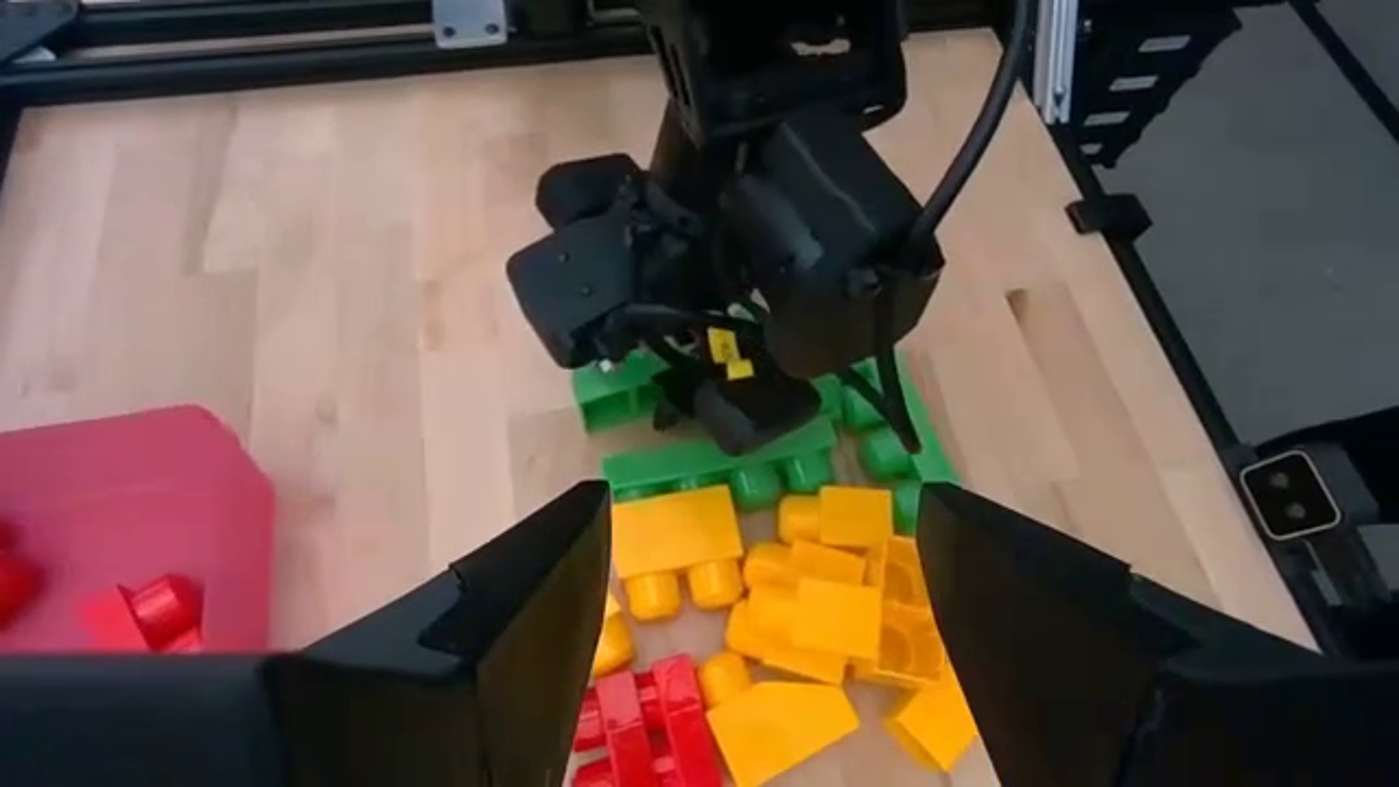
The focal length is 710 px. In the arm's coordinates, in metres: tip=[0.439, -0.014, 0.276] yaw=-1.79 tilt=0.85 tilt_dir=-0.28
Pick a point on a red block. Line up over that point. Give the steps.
Red block: pixel (652, 698)
Where the gripper would land: (695, 699)
Offset right in the picture ≈ -0.019 m
Offset up in the picture ≈ 0.000 m
Picture right, in the arm's axes = (cos(yaw), sin(yaw)) = (cos(-1.79), sin(-1.79)) = (-0.217, -0.976)
Picture up, in the arm's axes = (-sin(yaw), cos(yaw)) = (0.976, -0.217)
Move = offset right × picture right + offset up × picture up = -0.019 × (-0.217, -0.976) + 0.000 × (0.976, -0.217) = (0.004, 0.019) m
New position = tip + move = (0.439, -0.014) + (0.004, 0.019) = (0.443, 0.005) m
Distance to move = √(0.004² + 0.019²) = 0.019 m
Lined up before moving (within 0.02 m)? 0.019 < 0.02, so yes
